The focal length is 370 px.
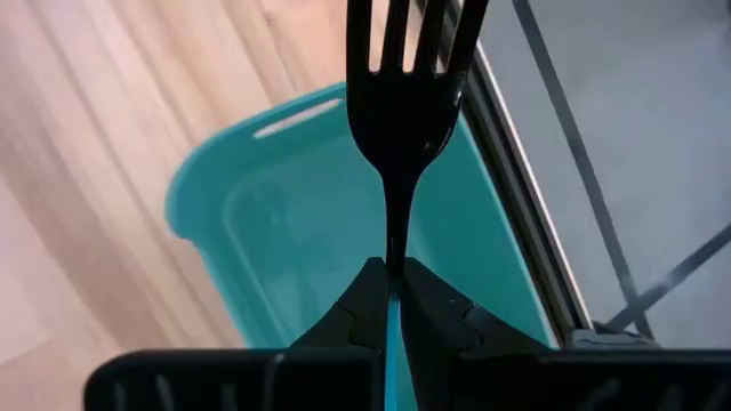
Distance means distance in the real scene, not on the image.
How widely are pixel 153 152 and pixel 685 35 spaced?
92.49 inches

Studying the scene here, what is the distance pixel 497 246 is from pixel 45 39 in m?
0.27

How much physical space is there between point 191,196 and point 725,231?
2485mm

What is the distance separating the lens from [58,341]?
0.20 metres

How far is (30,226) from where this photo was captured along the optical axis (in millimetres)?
193

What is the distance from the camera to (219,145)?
159 millimetres

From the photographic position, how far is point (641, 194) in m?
1.61

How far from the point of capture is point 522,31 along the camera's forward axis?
142.8 cm

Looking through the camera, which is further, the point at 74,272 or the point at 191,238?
the point at 74,272

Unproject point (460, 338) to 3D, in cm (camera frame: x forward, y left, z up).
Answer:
(6.2, -1.7, -2.2)

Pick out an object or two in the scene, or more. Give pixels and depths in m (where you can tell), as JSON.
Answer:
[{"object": "teal tray", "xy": [287, 230], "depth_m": 0.235}, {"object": "dark-tined fork", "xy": [408, 104]}]

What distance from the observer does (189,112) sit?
22.1cm

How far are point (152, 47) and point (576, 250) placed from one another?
5.377 ft

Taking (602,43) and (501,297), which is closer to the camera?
(501,297)

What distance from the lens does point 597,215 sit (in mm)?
1531

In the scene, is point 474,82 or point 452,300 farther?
point 474,82

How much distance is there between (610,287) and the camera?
155.3 cm

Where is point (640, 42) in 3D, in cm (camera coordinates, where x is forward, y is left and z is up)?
(161.8, -122.9, 72.9)
